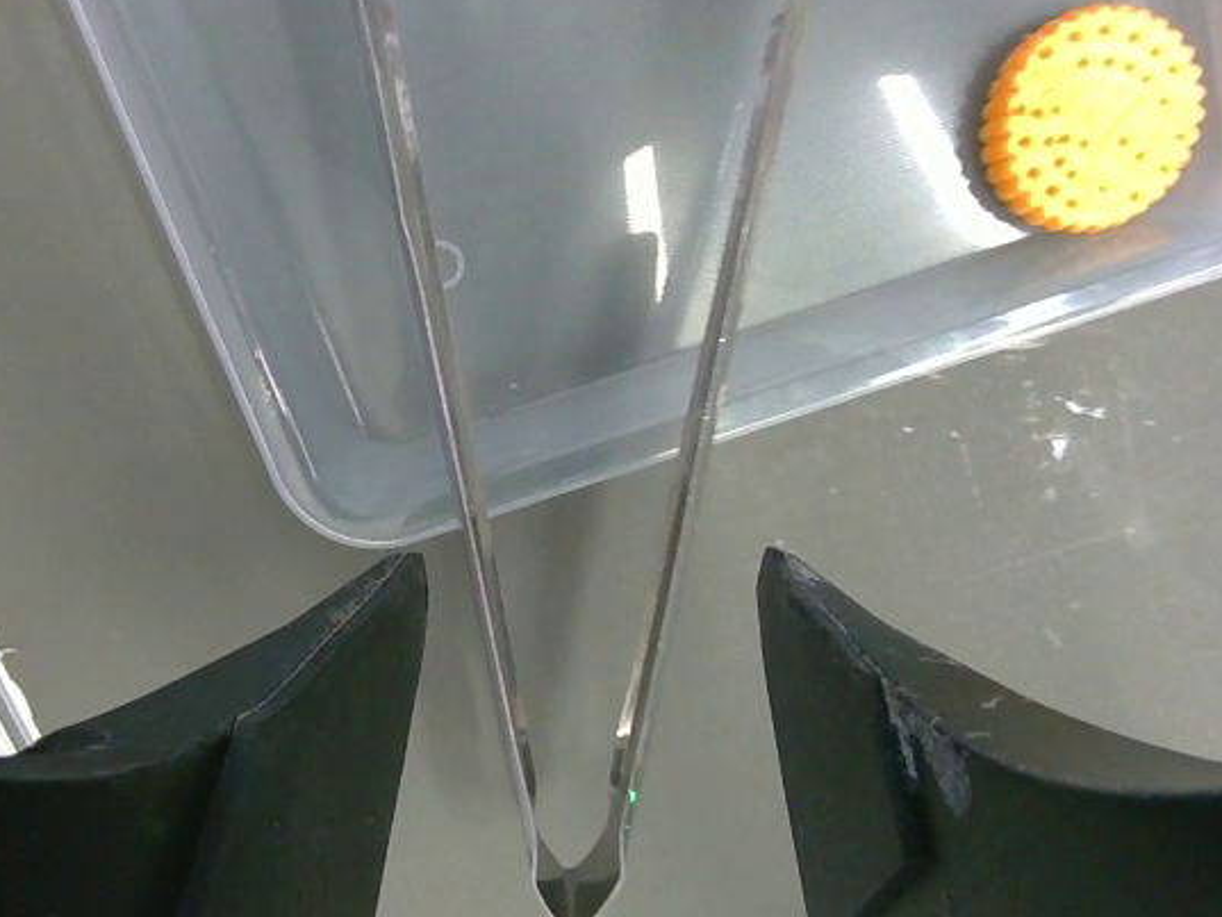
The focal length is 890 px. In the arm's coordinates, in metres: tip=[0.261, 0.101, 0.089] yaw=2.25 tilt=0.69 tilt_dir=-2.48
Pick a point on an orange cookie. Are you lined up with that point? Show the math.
Orange cookie: pixel (1095, 108)
Where the gripper would land, going straight down: (587, 486)
Gap right in the image ≈ 0.112 m
Gap up in the image ≈ 0.087 m
Image right, in the arm's axes = (cos(yaw), sin(yaw)) = (cos(2.25), sin(2.25)) = (-0.628, 0.778)
Image up, in the arm's axes = (-sin(yaw), cos(yaw)) = (-0.778, -0.628)
Move = gap right * image right + gap up * image up = 0.112 * (-0.628, 0.778) + 0.087 * (-0.778, -0.628) = (-0.138, 0.033) m
Goal = tip + move = (0.261, 0.101) + (-0.138, 0.033) = (0.123, 0.134) m
Distance to move = sqrt((-0.138)^2 + 0.033^2) = 0.142 m
Lined up (within 0.02 m)? 0.142 >= 0.02, so no
